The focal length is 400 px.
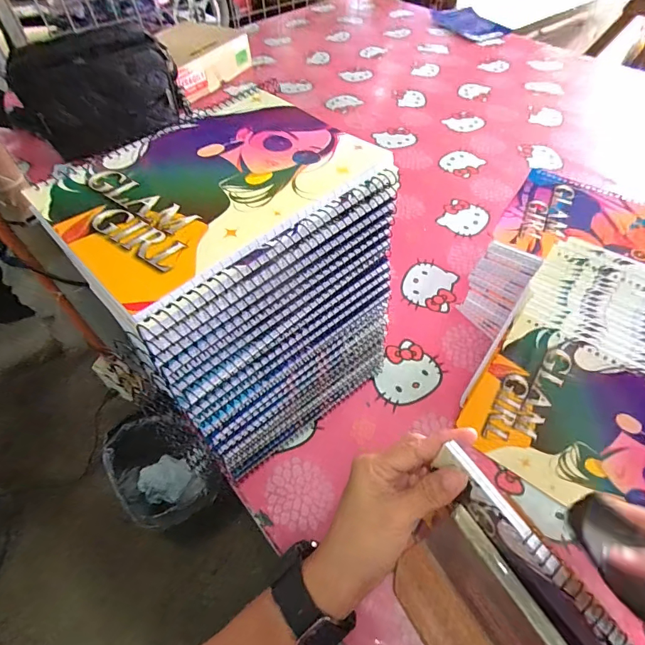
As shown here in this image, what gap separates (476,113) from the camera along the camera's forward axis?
823 millimetres

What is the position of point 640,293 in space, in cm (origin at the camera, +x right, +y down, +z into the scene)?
(28.7, -2.6, 36.0)

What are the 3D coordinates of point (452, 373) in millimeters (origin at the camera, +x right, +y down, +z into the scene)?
(150, 58, 461)

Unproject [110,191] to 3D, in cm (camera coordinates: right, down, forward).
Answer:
(-13.6, -8.4, 25.7)

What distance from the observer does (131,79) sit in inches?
27.88

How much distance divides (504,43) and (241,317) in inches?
47.85

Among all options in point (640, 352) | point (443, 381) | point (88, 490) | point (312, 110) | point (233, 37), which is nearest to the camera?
point (640, 352)

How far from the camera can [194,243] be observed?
8.88 inches

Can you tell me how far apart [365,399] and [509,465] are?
0.510 feet

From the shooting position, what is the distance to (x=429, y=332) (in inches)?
19.67

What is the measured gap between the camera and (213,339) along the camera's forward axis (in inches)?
9.38

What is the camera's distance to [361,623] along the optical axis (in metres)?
0.326

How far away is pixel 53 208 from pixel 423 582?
1.300 ft

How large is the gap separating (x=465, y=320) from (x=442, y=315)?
3.0 cm

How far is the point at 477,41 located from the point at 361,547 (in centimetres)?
127.4

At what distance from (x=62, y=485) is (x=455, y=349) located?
134.9 cm

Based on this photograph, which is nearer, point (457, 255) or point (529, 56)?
point (457, 255)

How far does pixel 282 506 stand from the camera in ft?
1.257

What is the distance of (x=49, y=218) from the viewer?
9.69 inches

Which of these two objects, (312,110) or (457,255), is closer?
(457,255)

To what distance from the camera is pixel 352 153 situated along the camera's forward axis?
27.8 cm

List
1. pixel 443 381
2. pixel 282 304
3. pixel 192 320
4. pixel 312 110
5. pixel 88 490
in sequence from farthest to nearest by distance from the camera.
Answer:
pixel 88 490 → pixel 312 110 → pixel 443 381 → pixel 282 304 → pixel 192 320

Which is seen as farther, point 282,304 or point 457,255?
point 457,255
